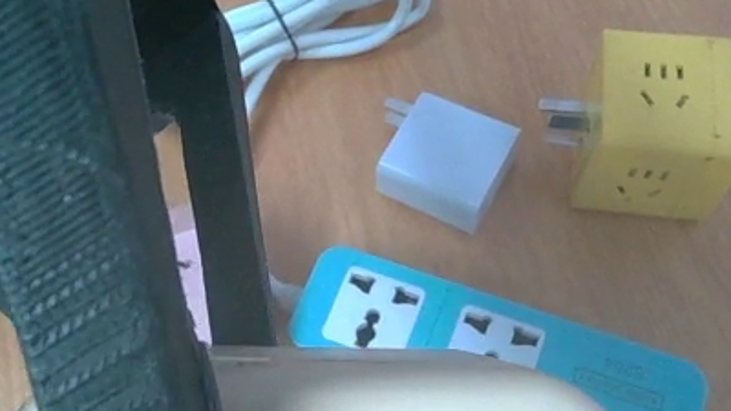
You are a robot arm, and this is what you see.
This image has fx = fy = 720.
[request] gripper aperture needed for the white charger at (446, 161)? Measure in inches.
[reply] Best guess: 2.1 in.
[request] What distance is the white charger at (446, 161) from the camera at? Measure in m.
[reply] I'd say 0.320 m.
